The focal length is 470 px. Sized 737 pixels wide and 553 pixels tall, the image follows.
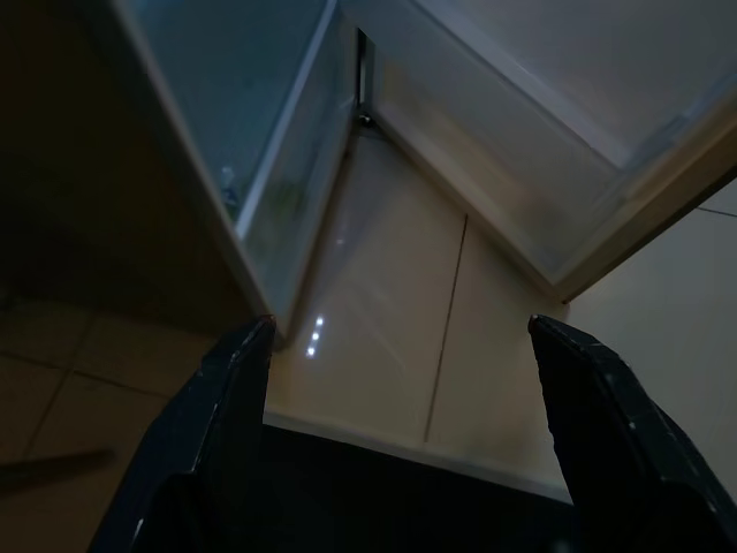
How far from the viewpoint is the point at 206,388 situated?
76 millimetres

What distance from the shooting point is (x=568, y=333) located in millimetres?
94

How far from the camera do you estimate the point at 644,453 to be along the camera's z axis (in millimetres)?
67

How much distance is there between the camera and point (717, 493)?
0.062m

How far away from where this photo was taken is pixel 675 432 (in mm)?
70

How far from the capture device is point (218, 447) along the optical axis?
71mm

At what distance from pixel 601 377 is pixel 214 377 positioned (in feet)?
0.214

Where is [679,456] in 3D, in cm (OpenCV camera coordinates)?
(4.4, 2.6, 6.6)

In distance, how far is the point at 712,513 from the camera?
2.39 inches

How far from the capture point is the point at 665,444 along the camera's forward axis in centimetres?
6.8

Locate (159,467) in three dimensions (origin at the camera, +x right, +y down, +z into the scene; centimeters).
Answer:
(-3.0, 2.7, 6.4)

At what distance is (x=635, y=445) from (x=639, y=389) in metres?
0.011

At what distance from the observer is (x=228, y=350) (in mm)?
86

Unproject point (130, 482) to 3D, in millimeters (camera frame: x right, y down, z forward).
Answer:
(-33, 28, 63)
